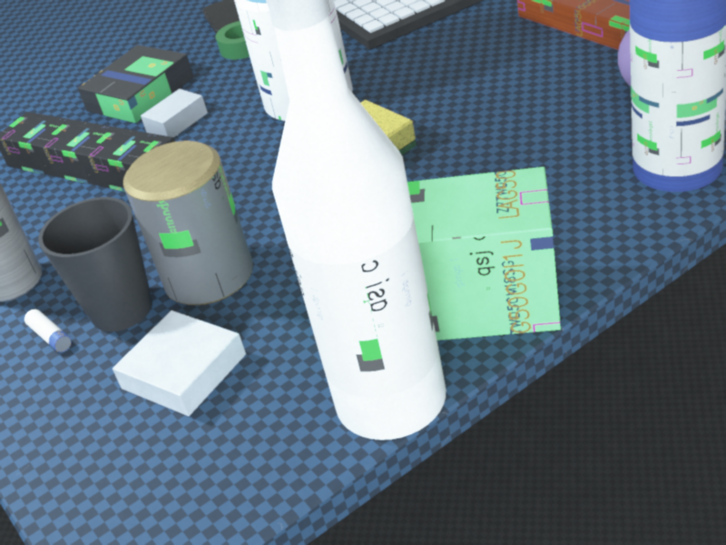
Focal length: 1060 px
The distance between the lens and the box @ column 75, row 149 is 0.982 m.
The camera's distance to the surface at column 25, row 199 is greater than its distance to the can @ column 189, row 222 by 0.223 m.
The battery @ column 47, row 331 has a depth from the camera of 0.819 m.
The actual distance between the can @ column 189, row 222 and the battery @ column 47, row 331 is close to 0.149 m.
The camera sees the surface at column 417, row 166 at a depth of 0.924 m.
As far as I can tell, the surface at column 347, row 15 is 1.138 m from the camera.
Going straight from the surface at column 338, row 267 to the surface at column 430, row 401 covers 0.137 m.
